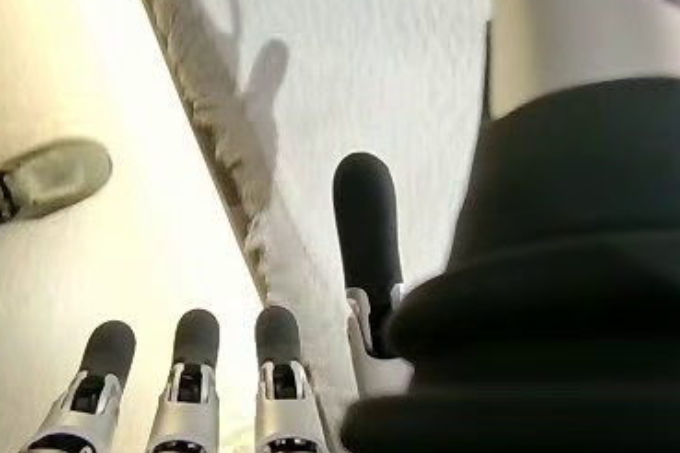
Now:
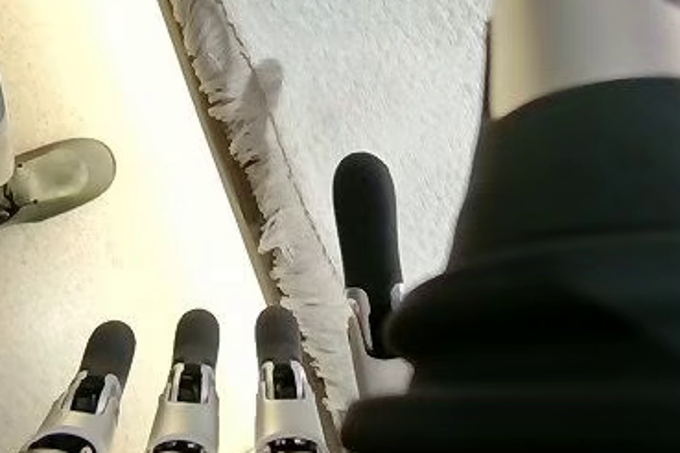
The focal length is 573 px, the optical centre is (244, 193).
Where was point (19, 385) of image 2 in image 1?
[28, 375]
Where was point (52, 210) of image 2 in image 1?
[52, 208]
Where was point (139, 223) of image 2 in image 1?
[136, 218]
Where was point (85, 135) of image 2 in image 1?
[82, 135]
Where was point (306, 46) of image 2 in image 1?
[282, 57]
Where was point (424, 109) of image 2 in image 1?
[393, 116]
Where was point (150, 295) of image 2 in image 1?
[149, 286]
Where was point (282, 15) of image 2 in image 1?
[258, 27]
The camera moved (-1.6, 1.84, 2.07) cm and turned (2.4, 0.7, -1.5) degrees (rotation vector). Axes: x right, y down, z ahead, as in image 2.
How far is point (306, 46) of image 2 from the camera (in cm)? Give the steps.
Same point in image 1: (282, 57)
Lens distortion: small
Corrected for the turn = (282, 57) rotated by (-2.4, -0.7, 1.5) degrees = (278, 83)
Parallax in y = 83 - 46 = 37 px
Pixels from centre = 83 - 193 = -110 px
Depth = (focal length * move down - pixels from centre * move ahead) / parallax = (573 * 1.84 - (-110) * 2.07) / 37 = (1054.32 - (-227.7)) / 37 = 1282.02 / 37 = 34.6 cm
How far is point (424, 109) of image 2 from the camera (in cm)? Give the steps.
Same point in image 1: (393, 116)
Lens distortion: small
Corrected for the turn = (393, 116) rotated by (-2.4, -0.7, 1.5) degrees = (387, 144)
Parallax in x = 387 - 424 = -37 px
Pixels from centre = 387 - 244 = 143 px
Depth = (focal length * move right - pixels from centre * move ahead) / parallax = (573 * (-1.6) - 143 * 2.07) / (-37) = (-916.8 - 296.01) / (-37) = -1212.81 / (-37) = 32.8 cm
